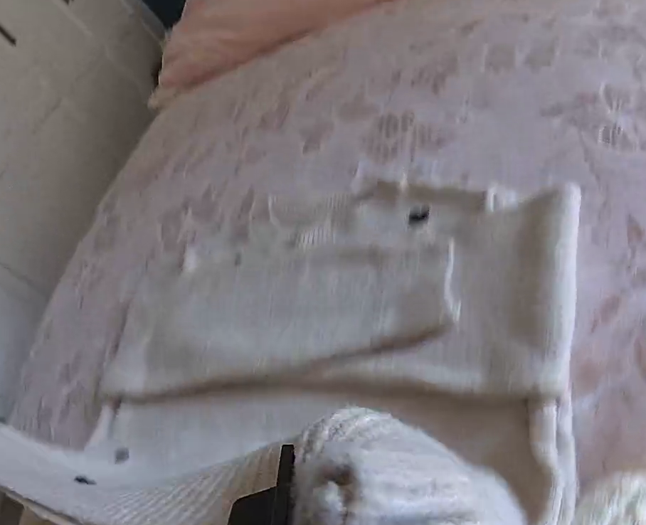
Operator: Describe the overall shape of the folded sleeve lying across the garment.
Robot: The folded sleeve forms a long, roughly rectangular strip.
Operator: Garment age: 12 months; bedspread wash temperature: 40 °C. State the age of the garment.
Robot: The garment is 12 months old.
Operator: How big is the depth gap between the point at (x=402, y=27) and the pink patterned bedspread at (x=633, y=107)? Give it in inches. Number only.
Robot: 15.1
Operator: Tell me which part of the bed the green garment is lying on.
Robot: The garment is cream, not green; it's on the bedspread.
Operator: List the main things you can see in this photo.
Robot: A cream knitted garment, a pink patterned bedspread, a peach pillow or cushion, a pale tiled floor and part of a black object are in view.
